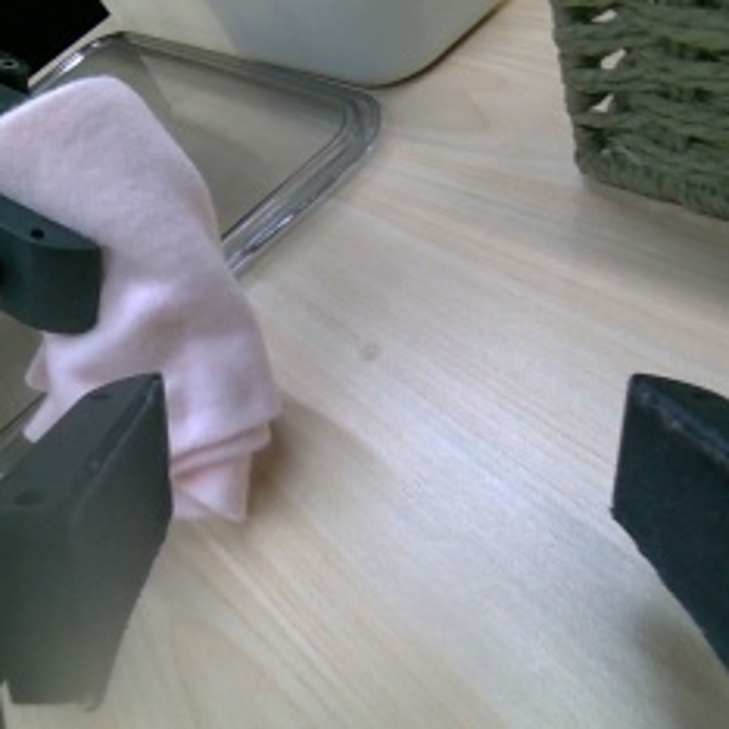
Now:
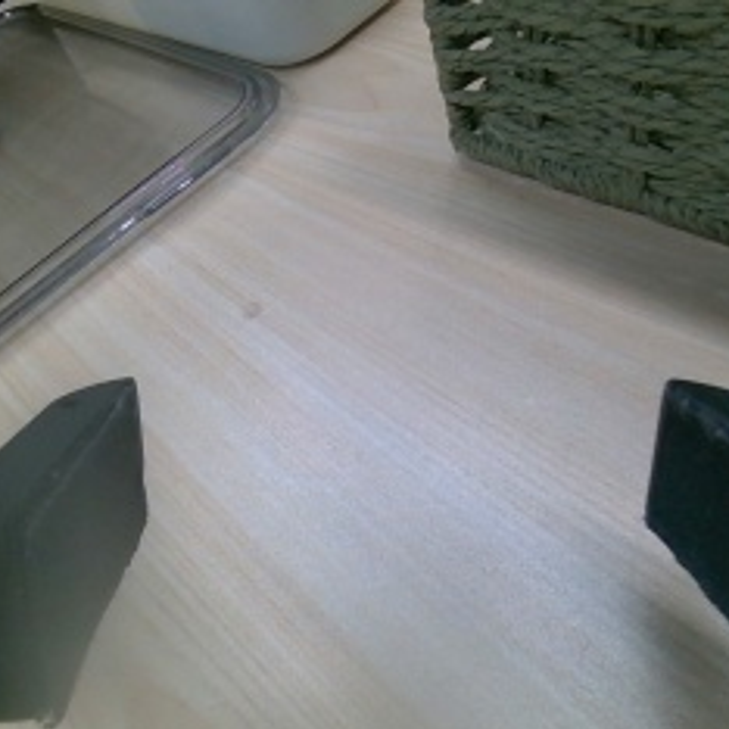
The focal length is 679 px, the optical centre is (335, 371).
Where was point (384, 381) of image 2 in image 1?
[523, 434]
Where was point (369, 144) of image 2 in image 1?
[482, 168]
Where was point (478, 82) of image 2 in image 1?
[606, 100]
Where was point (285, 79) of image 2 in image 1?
[384, 99]
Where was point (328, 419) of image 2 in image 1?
[464, 475]
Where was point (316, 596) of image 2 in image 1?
[467, 677]
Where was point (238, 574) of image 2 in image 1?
[379, 647]
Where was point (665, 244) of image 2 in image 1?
out of view
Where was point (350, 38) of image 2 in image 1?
[451, 53]
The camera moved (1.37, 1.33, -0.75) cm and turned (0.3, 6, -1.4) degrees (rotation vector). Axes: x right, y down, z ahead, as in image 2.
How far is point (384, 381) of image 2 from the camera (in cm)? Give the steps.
In image 1: (523, 434)
Lens distortion: small
With the camera's turn undone = (523, 434) rotated by (-0.3, -6, 1.4) degrees = (447, 440)
Shift in x = 447 - 384 = 63 px
Pixels from centre = 447 - 335 = 112 px
Depth = (focal length * move right - pixels from centre * move ahead) / shift = (679 * 1.37 - 112 * (-0.75)) / 63 = (930.23 - (-84)) / 63 = 1014.23 / 63 = 16.1 cm
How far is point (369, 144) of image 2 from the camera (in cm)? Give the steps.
In image 1: (482, 168)
Lens distortion: small
With the camera's turn undone = (482, 168) rotated by (-0.3, -6, 1.4) degrees = (414, 178)
Shift in x = 414 - 369 = 45 px
Pixels from centre = 414 - 335 = 79 px
Depth = (focal length * move right - pixels from centre * move ahead) / shift = (679 * 1.37 - 79 * (-0.75)) / 45 = (930.23 - (-59.25)) / 45 = 989.48 / 45 = 22.0 cm
